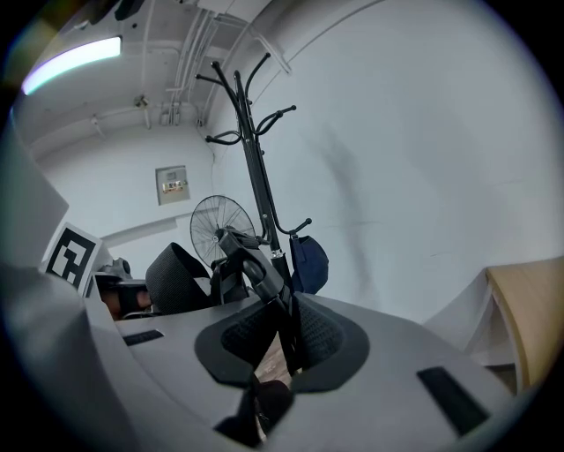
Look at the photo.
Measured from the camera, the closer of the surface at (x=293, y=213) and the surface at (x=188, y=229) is the surface at (x=293, y=213).
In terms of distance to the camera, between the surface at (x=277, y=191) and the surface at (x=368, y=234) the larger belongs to the surface at (x=277, y=191).
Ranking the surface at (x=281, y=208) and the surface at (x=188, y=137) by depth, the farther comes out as the surface at (x=188, y=137).
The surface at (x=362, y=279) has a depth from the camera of 67 cm.
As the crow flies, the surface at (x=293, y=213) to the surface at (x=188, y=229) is 198 cm.
